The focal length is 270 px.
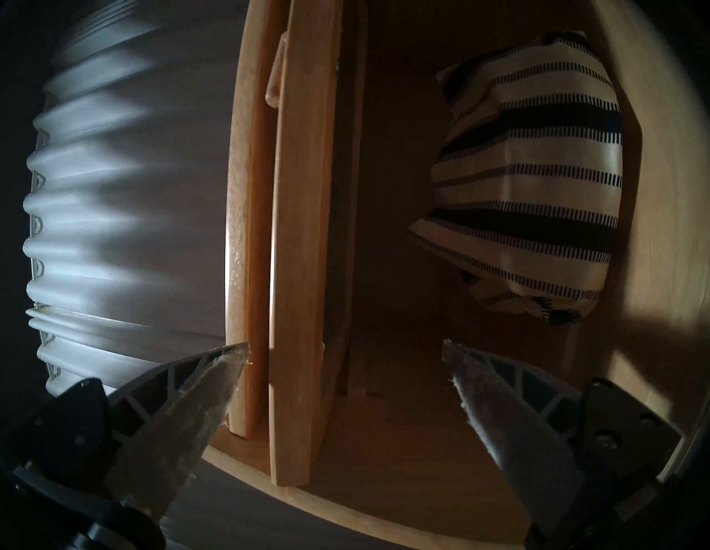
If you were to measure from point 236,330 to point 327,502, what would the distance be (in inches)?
3.67

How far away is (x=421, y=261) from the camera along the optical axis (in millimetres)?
387

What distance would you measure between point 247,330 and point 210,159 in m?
1.042

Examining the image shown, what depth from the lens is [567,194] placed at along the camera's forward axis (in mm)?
113

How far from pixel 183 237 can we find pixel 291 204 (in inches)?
43.15

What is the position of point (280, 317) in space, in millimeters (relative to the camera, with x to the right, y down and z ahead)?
(-27, 17, 104)

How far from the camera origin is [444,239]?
0.619 feet

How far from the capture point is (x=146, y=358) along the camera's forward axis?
1010 millimetres

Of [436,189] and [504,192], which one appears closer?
[504,192]

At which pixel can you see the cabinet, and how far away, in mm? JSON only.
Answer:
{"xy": [246, 192], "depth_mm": 128}

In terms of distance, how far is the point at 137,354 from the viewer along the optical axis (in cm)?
101.0

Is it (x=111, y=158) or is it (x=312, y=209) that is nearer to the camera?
(x=312, y=209)

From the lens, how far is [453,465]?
0.431ft

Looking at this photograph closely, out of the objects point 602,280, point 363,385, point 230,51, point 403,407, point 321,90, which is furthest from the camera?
point 230,51

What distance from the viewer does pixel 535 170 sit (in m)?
0.123

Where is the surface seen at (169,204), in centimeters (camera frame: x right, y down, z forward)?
(-70.6, -26.9, 98.2)

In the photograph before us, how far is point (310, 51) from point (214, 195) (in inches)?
40.20

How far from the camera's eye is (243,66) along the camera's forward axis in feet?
0.398
